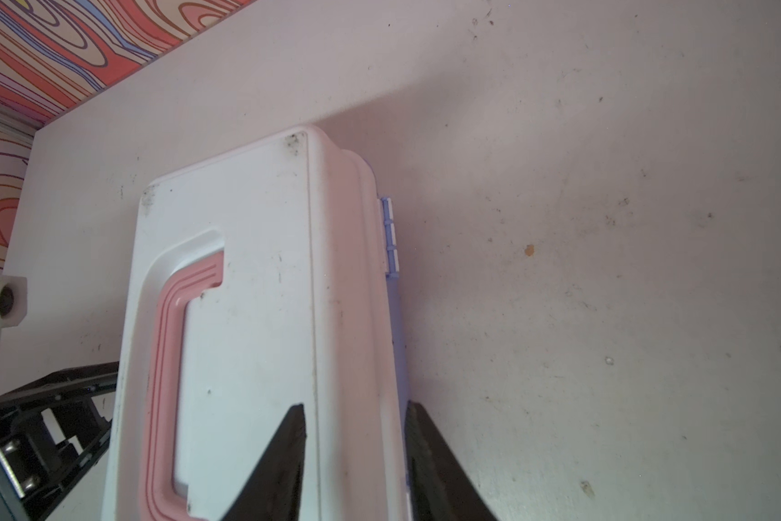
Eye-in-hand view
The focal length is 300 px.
(1) How long is a straight line from the fingertips to the recessed pink handle in centimeters? Reply in plain English.
Solution: The separation between the fingertips and the recessed pink handle measures 13.2 cm.
